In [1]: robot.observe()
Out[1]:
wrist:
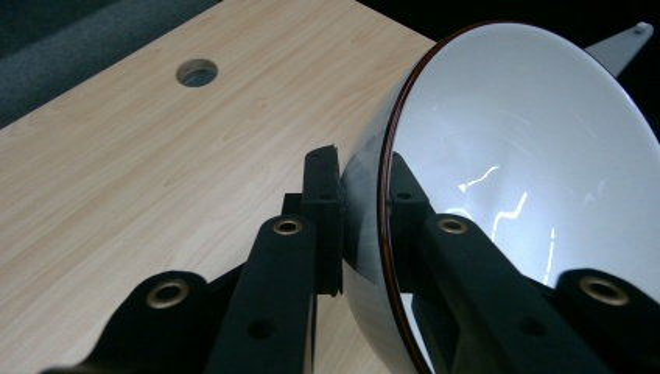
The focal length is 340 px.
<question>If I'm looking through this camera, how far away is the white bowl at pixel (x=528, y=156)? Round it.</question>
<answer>7 inches</answer>
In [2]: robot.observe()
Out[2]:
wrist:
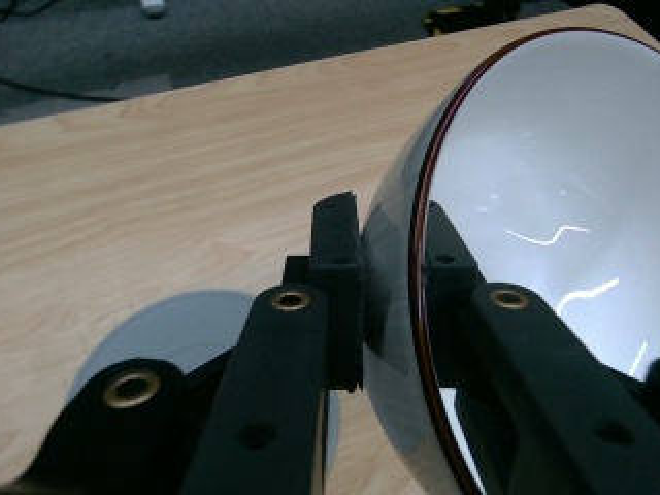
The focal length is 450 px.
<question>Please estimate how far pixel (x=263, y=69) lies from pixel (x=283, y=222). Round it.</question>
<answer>42 inches</answer>
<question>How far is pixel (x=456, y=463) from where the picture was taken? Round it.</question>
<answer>3 inches</answer>
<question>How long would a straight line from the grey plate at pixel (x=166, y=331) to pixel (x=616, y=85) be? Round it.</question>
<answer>11 inches</answer>
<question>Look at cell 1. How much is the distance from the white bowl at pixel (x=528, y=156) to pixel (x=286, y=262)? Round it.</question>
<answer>6 inches</answer>
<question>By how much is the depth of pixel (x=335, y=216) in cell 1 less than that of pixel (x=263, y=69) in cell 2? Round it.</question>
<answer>47 inches</answer>
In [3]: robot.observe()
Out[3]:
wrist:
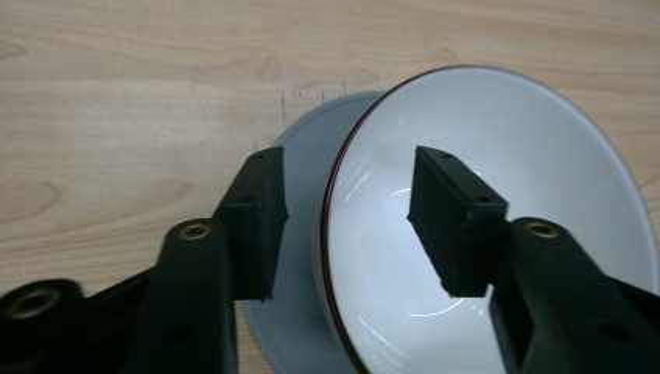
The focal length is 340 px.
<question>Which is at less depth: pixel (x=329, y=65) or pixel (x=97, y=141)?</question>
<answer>pixel (x=97, y=141)</answer>
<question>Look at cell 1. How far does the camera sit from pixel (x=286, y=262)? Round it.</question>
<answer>3 inches</answer>
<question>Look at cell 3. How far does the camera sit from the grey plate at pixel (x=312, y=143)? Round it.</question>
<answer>6 inches</answer>
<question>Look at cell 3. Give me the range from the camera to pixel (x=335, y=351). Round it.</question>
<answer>6 inches</answer>
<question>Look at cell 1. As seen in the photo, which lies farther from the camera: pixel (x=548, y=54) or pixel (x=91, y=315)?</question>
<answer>pixel (x=91, y=315)</answer>
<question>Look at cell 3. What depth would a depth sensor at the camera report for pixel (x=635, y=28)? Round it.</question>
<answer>10 inches</answer>
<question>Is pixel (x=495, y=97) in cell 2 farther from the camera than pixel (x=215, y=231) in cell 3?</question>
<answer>yes</answer>
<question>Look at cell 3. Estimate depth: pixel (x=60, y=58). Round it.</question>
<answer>6 inches</answer>
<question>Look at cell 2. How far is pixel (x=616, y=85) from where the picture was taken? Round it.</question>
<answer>5 inches</answer>
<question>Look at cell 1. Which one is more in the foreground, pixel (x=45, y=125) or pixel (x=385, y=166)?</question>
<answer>pixel (x=385, y=166)</answer>
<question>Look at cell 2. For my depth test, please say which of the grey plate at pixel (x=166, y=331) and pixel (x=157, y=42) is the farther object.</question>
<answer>pixel (x=157, y=42)</answer>
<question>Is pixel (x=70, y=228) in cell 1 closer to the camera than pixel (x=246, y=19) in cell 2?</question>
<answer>yes</answer>
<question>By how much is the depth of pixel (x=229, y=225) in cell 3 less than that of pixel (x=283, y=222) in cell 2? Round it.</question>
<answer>10 inches</answer>
